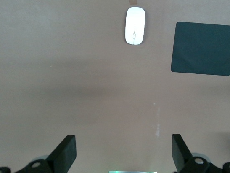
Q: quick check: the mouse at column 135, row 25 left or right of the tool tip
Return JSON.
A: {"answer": "right"}
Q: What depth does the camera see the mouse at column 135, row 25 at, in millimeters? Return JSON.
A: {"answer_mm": 508}
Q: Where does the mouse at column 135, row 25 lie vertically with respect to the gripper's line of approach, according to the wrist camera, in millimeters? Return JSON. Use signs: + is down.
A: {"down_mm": -186}
